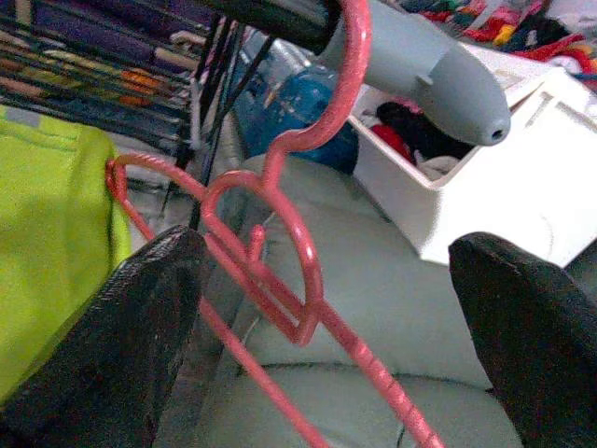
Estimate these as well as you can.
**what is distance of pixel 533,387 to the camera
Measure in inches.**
around 2.8 in

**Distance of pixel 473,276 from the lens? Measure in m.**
around 0.090 m

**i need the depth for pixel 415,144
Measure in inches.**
around 24.7 in

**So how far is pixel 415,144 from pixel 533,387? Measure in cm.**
around 59.7 cm

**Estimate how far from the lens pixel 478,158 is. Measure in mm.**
around 454 mm

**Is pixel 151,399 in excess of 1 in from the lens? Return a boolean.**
true

